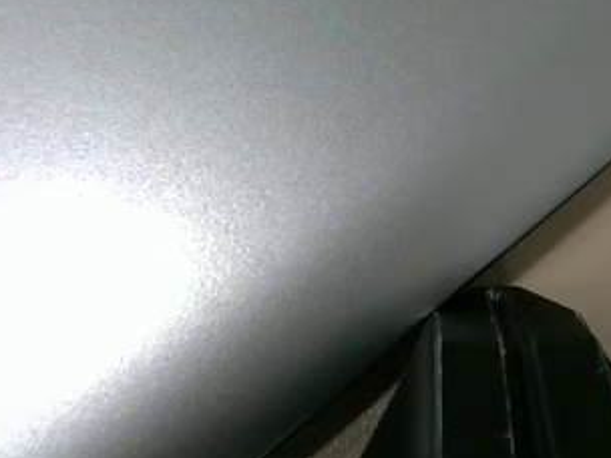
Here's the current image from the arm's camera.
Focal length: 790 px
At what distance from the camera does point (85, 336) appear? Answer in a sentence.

That's 8.1 cm.

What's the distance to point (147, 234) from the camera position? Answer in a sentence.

Its depth is about 8.3 cm.

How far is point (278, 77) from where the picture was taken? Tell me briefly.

Depth: 8.6 cm.

